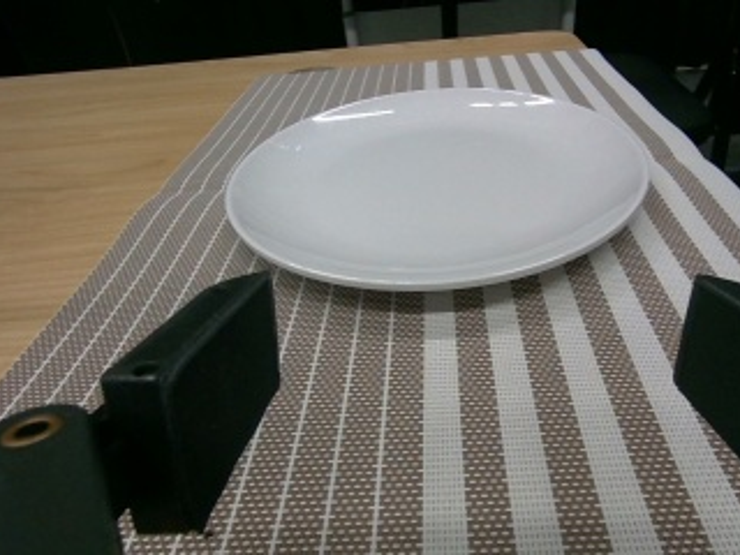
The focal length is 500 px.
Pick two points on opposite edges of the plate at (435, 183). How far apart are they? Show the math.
True span ≈ 19.0 cm
Edges: (227, 189), (646, 189)
Apparent span = 646 - 227 = 419 px
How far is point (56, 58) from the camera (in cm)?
131.8
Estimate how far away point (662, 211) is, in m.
0.229
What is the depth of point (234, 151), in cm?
32.3
